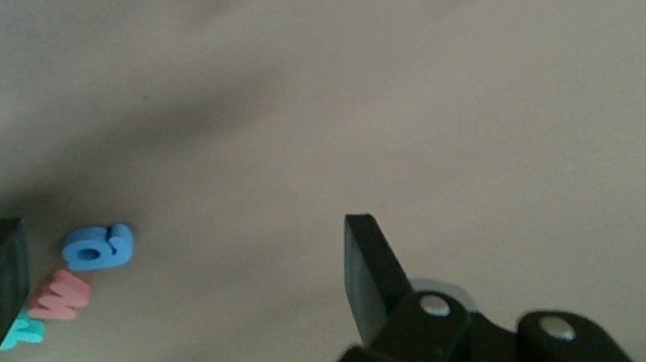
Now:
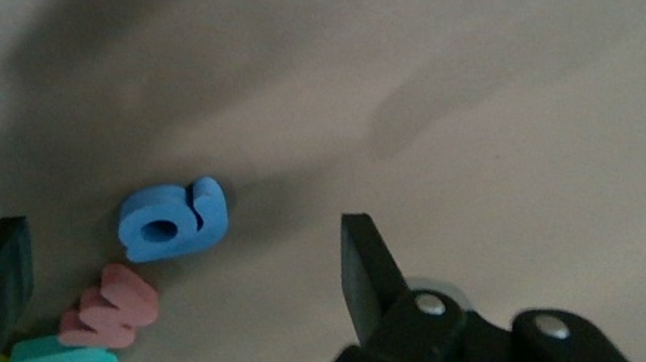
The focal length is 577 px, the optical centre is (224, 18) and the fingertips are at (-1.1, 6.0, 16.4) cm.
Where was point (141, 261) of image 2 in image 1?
[77, 270]
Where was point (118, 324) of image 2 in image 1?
[63, 305]
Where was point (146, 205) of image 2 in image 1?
[81, 239]
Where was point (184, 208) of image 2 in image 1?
[104, 243]
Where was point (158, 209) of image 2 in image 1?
[88, 242]
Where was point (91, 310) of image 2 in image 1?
[45, 297]
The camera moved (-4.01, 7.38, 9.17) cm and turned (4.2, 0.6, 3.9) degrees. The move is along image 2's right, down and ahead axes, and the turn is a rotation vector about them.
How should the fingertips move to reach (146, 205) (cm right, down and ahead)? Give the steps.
Same point in image 1: (81, 239)
Lens distortion: small
Without the rotation = (81, 239) rotated by (-4.2, -0.6, -3.9) degrees = (87, 300)
Shift in y = 300 − 205 = 95 px
Pixels from centre = 300 − 18 = 282 px
Depth = (focal length × move down − pixels from centre × move ahead) ÷ shift = (577 × 7.38 − 282 × 9.17) ÷ 95 = (4258.26 − 2585.94) ÷ 95 = 1672.32 ÷ 95 = 17.6 cm
Right of the camera = (x − centre x) × depth ÷ focal length = (146 − 224) × 17.6 ÷ 577 = -2.4 cm
Down from the camera = (y − centre y) × depth ÷ focal length = (205 − 18) × 17.6 ÷ 577 = 5.7 cm
From the fingertips = (right, down, depth) − fingertips = (-2.4, 5.7, 17.6) − (-1.1, 6.0, 16.4) = (-1.3, -0.3, 1.2) cm
Would the fingertips close on that exact spot? maybe
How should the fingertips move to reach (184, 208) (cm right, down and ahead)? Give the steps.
Same point in image 1: (104, 243)
Lens distortion: small
Without the rotation = (104, 243) rotated by (-4.2, -0.6, -3.9) degrees = (111, 302)
Shift in y = 302 − 208 = 94 px
Pixels from centre = 302 − 18 = 284 px
Depth = (focal length × move down − pixels from centre × move ahead) ÷ shift = (577 × 7.38 − 284 × 9.17) ÷ 94 = (4258.26 − 2604.28) ÷ 94 = 1653.98 ÷ 94 = 17.6 cm
Right of the camera = (x − centre x) × depth ÷ focal length = (184 − 224) × 17.6 ÷ 577 = -1.2 cm
Down from the camera = (y − centre y) × depth ÷ focal length = (208 − 18) × 17.6 ÷ 577 = 5.8 cm
From the fingertips = (right, down, depth) − fingertips = (-1.2, 5.8, 17.6) − (-1.1, 6.0, 16.4) = (-0.1, -0.2, 1.2) cm
Would the fingertips close on that exact spot? maybe
